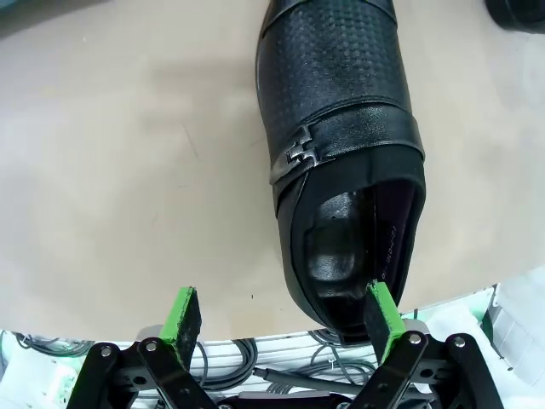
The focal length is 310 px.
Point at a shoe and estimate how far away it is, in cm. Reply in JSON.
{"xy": [341, 128], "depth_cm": 13.9}
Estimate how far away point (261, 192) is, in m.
0.230
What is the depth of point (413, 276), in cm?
27.8
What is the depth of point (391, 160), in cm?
13.0
